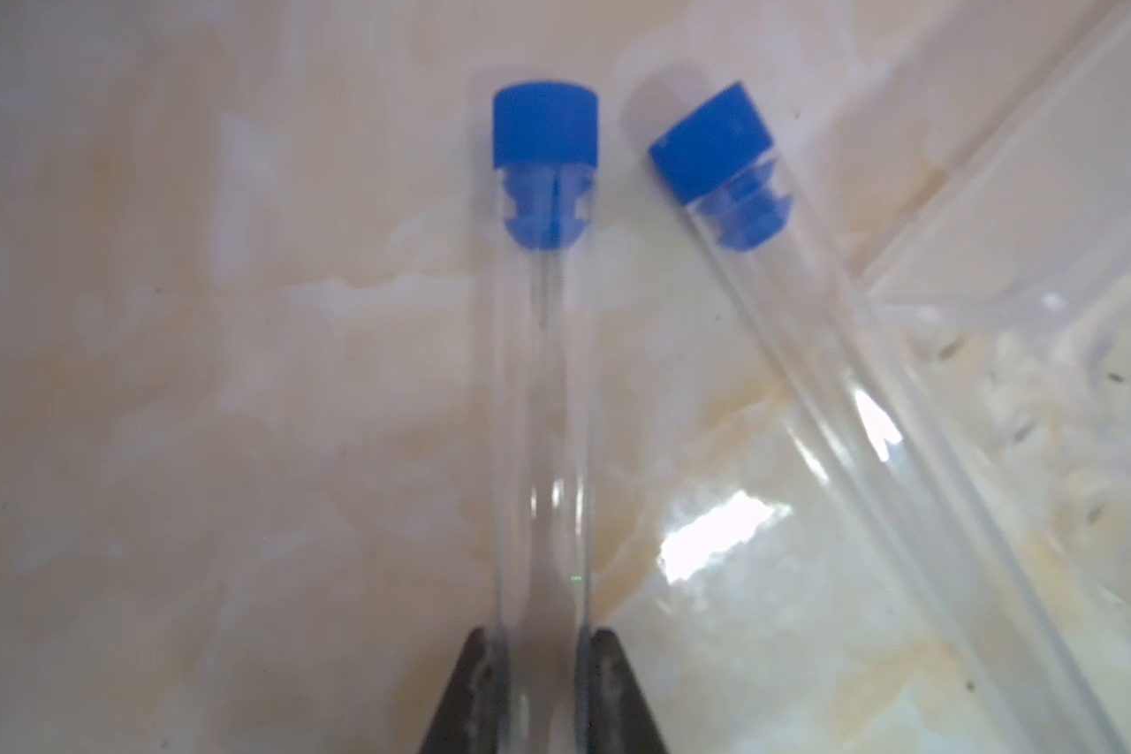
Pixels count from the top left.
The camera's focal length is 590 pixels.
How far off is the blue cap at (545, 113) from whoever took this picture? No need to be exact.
Its depth is about 8 cm.
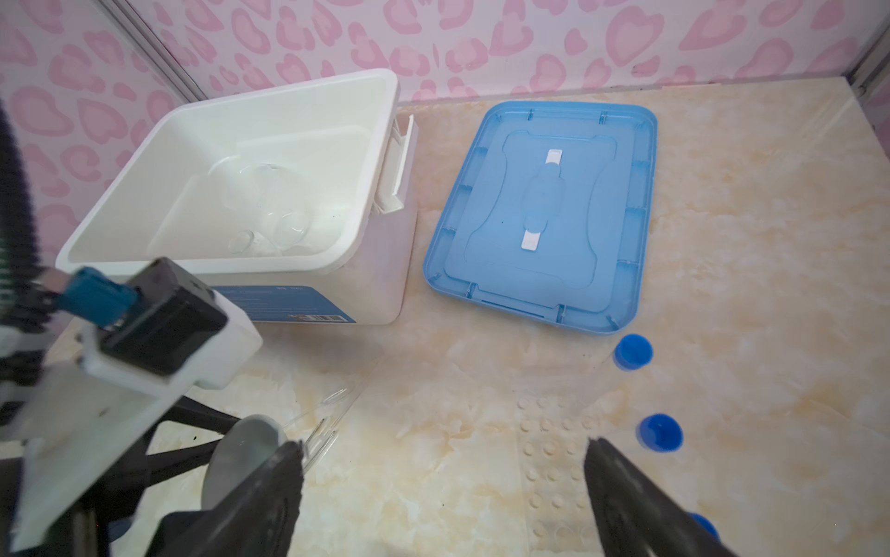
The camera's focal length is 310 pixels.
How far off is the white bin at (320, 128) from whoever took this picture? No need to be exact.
Its depth is about 39 cm.
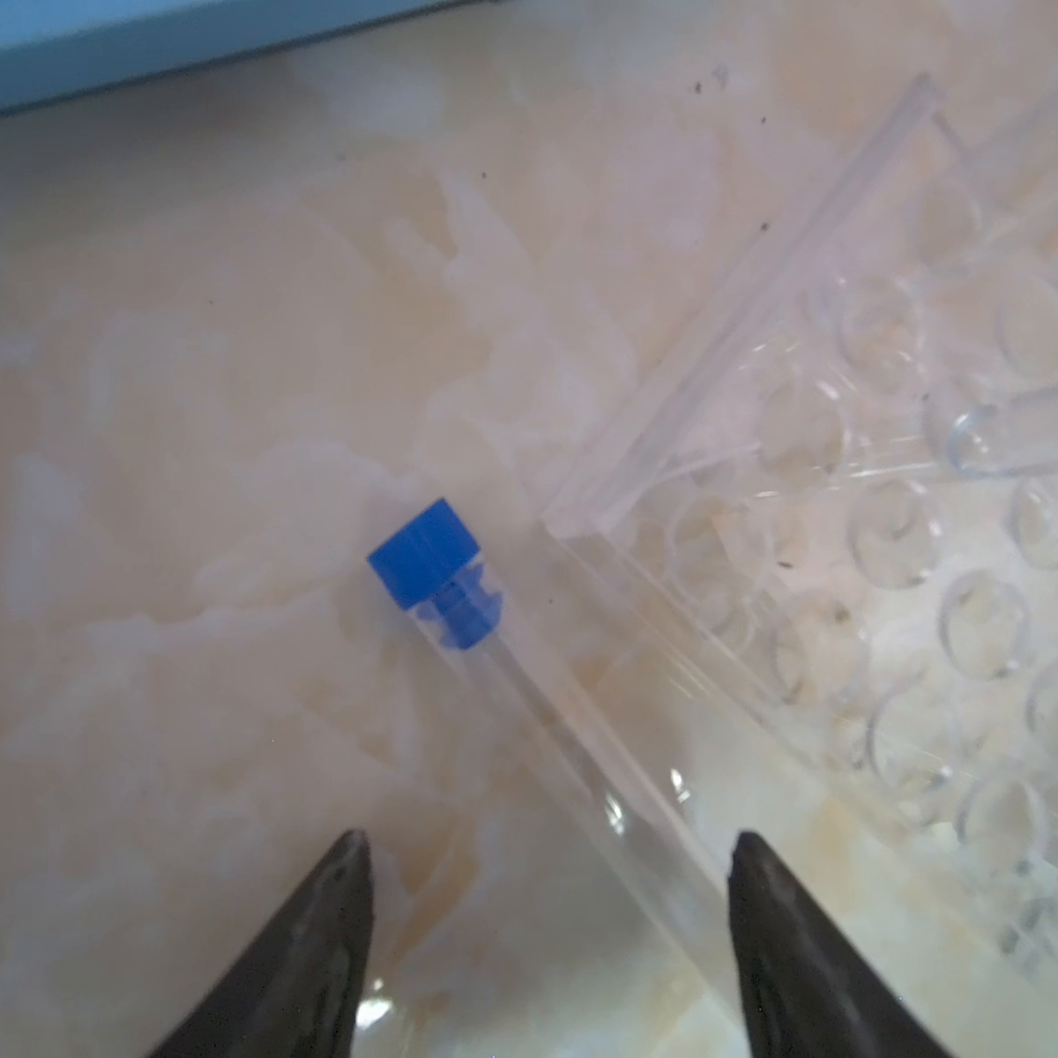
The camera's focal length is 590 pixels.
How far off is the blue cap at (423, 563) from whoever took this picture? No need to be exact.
Its depth is about 9 cm.
